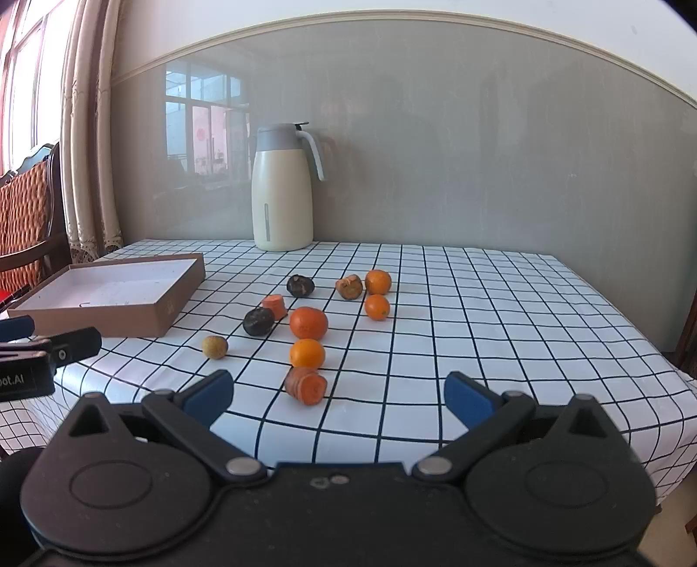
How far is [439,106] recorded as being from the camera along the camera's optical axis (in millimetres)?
599

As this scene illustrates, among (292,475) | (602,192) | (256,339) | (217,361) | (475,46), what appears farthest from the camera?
(602,192)

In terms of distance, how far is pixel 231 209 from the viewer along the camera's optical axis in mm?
783

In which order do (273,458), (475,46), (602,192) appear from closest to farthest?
(273,458) → (475,46) → (602,192)

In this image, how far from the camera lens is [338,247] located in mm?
695

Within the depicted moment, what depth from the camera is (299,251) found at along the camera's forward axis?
680mm

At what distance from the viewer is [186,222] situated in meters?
0.82

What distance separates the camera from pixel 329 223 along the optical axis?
74.9 centimetres

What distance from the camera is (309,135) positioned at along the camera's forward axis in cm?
59.6

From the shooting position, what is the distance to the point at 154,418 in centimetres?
7.0

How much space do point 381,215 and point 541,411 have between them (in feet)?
2.23

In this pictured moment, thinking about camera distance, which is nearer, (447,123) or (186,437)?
(186,437)

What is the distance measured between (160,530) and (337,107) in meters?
0.76

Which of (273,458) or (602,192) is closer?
(273,458)

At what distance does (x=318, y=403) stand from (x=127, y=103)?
3.406ft

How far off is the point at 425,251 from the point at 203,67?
0.74 meters

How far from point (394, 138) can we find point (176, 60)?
658 millimetres

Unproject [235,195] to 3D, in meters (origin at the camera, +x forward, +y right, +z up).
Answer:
(0.767, -0.268, 0.254)

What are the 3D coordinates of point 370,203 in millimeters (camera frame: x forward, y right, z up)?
(714, 65, 210)

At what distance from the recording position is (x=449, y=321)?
1.296 feet

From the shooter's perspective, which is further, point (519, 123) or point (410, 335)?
point (519, 123)

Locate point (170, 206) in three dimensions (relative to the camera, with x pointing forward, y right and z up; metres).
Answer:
(0.810, -0.488, 0.256)

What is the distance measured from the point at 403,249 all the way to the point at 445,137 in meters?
0.27
